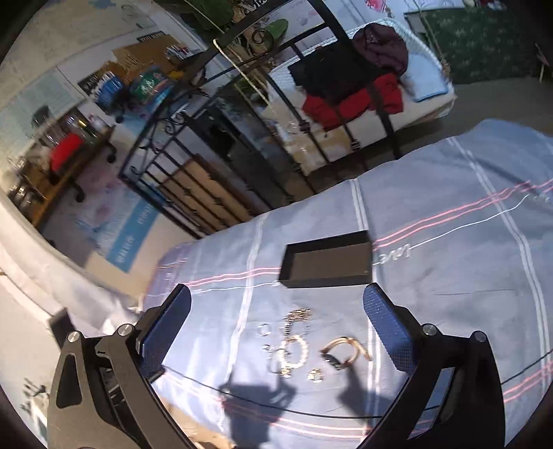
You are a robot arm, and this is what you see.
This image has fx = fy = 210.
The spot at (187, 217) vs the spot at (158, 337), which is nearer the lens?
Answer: the spot at (158, 337)
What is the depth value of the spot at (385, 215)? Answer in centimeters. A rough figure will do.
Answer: approximately 41 cm
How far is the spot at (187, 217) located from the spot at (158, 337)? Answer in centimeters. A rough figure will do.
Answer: approximately 123 cm
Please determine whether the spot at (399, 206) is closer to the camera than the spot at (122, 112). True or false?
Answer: true
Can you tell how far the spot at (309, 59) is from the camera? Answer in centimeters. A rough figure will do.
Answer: approximately 101 cm
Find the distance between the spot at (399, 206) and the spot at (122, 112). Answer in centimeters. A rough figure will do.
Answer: approximately 164 cm
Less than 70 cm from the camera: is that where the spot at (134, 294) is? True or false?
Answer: false
